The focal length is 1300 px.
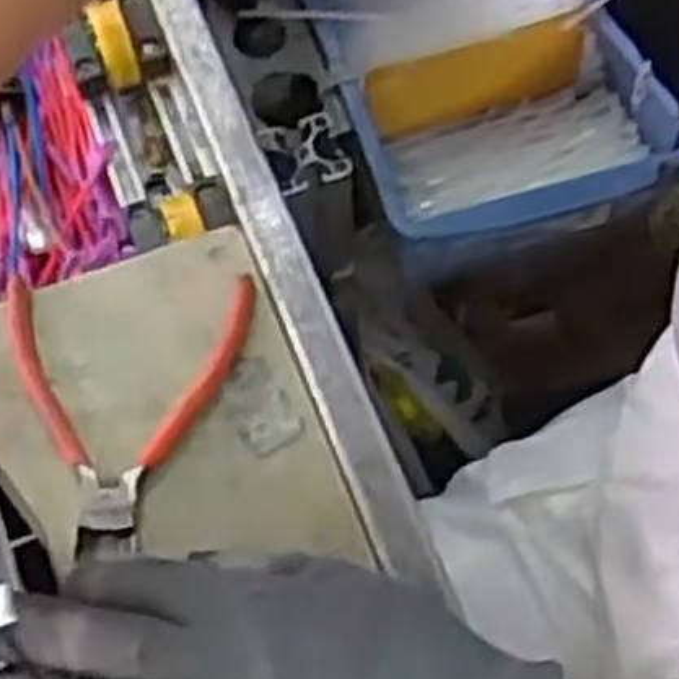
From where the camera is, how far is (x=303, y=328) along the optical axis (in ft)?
1.928

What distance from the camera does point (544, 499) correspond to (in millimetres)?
651

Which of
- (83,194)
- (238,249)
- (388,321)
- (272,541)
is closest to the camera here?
(272,541)

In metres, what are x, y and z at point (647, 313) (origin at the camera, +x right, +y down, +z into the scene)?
(0.315, -0.027, 1.352)

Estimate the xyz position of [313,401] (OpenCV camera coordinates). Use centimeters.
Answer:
(-1.2, 2.8, 58.2)

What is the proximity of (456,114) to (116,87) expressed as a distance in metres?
0.196

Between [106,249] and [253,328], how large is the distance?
0.380 ft

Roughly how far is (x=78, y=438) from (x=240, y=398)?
73mm

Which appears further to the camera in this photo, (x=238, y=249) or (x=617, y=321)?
(x=617, y=321)

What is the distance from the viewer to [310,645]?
39.9cm

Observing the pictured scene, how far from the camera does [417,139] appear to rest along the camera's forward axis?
755 mm

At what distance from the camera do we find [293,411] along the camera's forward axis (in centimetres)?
58.0

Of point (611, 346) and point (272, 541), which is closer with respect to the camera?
point (272, 541)

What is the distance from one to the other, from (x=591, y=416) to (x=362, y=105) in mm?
204

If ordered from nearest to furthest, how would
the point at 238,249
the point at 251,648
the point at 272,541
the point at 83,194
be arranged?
the point at 251,648 → the point at 272,541 → the point at 238,249 → the point at 83,194

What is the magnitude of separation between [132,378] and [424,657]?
22.7 centimetres

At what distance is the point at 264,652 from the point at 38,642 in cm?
6.7

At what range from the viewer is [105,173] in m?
0.689

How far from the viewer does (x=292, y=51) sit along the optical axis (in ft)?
2.328

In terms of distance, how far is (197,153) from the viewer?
69.1 cm

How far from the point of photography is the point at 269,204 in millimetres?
622

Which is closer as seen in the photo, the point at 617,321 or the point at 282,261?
the point at 282,261

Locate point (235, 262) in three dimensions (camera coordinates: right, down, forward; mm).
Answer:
(-49, -36, 615)
